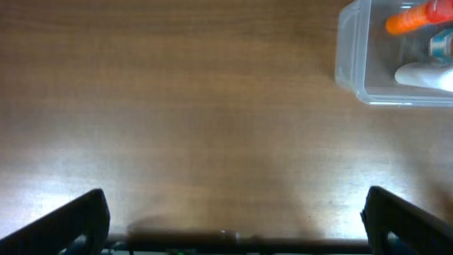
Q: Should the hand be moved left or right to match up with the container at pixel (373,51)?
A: right
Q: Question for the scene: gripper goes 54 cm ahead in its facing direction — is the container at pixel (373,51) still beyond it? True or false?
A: false
